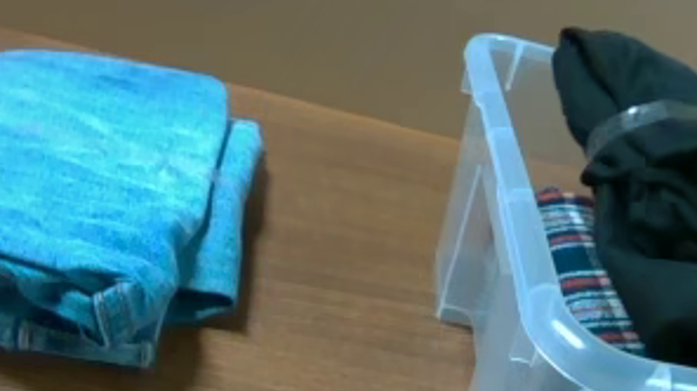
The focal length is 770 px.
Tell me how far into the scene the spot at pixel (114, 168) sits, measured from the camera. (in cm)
39.6
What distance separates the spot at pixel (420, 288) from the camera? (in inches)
17.2
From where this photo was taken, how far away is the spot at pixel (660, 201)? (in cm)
26.5
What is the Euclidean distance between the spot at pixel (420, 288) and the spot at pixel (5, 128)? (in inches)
9.2
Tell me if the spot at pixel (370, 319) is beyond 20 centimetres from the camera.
Yes
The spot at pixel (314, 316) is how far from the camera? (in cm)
39.7
